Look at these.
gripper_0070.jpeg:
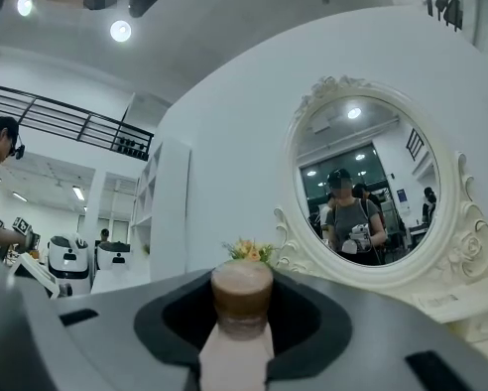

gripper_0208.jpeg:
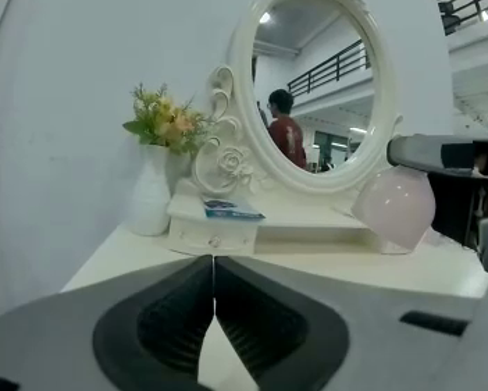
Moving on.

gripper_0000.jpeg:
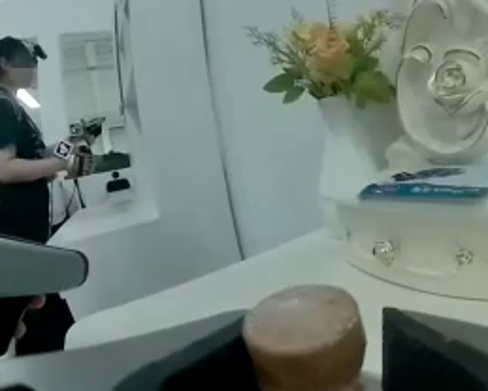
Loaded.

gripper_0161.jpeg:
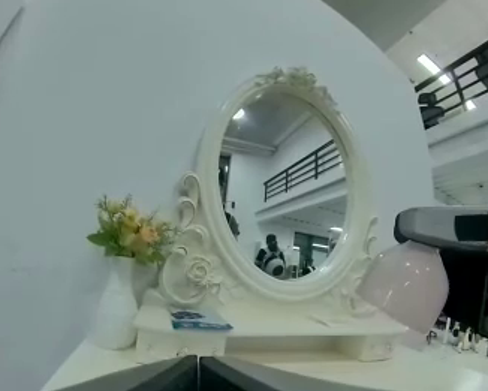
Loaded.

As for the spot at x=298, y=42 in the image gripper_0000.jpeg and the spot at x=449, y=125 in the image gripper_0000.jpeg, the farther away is the spot at x=298, y=42 in the image gripper_0000.jpeg.
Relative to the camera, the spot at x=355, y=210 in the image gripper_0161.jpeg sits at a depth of 28 inches.
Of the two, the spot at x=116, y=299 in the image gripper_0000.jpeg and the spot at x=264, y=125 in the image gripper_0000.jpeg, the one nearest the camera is the spot at x=264, y=125 in the image gripper_0000.jpeg.
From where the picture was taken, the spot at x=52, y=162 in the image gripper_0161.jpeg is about 18 inches away.
